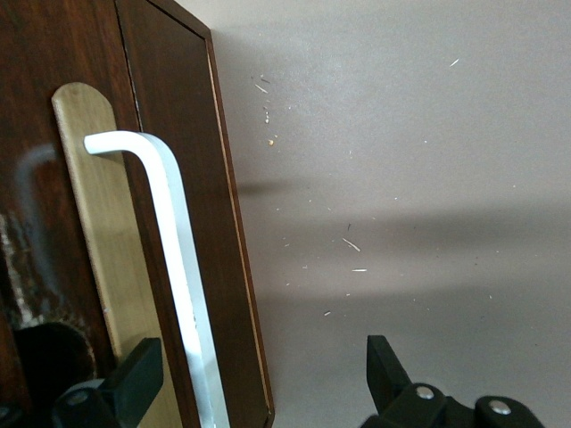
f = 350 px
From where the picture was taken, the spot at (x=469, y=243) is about 260 mm away.
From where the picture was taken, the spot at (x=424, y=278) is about 272 mm away.
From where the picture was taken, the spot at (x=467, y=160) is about 249 mm away.
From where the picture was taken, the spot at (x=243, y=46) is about 268 mm away.
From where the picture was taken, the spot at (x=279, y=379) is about 318 mm away.
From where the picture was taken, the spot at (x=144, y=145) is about 131 mm away.
